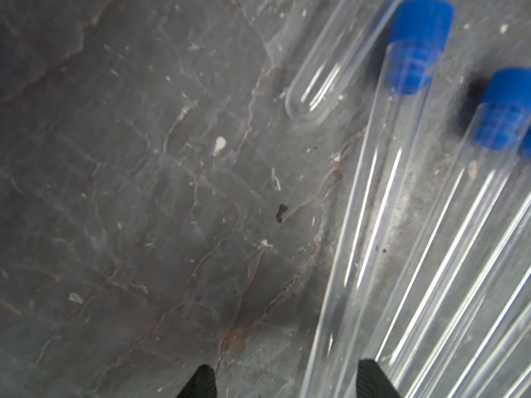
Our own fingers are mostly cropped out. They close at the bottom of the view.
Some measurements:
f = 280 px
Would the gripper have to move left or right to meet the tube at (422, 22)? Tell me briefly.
Right, that's it.
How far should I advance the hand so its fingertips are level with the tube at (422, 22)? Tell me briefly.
2.8cm from the fingertips.
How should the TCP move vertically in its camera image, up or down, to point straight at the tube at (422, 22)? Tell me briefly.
It's up.
